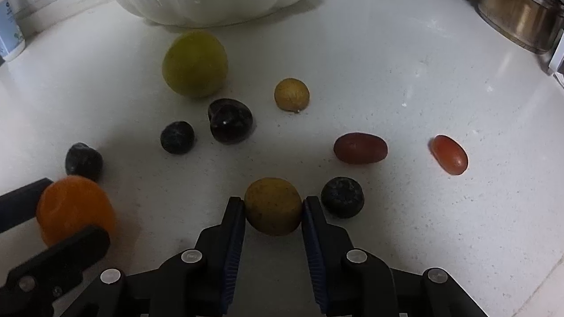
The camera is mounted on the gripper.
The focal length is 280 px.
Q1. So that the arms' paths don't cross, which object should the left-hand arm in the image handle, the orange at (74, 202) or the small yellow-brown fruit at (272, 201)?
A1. The orange.

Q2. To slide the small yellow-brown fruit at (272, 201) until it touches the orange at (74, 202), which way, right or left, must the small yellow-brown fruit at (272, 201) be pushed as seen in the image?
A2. Left.

